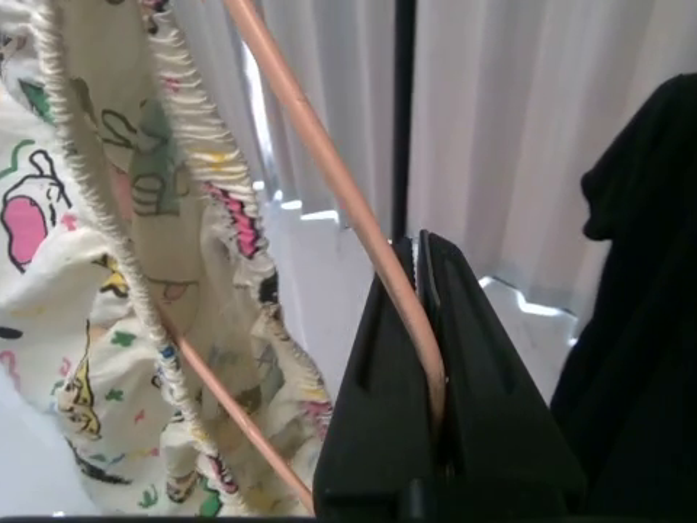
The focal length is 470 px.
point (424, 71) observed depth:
48in
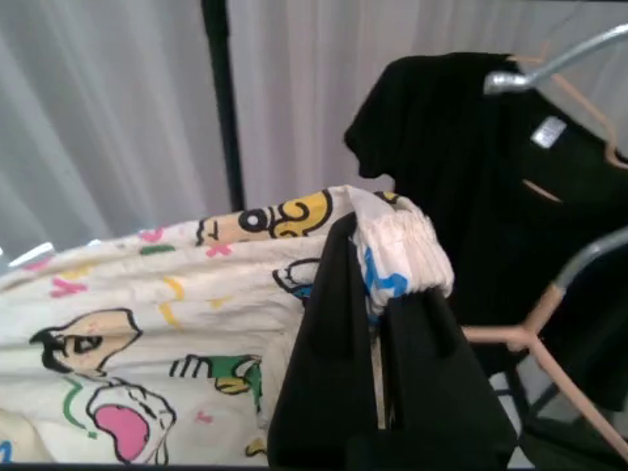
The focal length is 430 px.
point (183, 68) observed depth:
45in
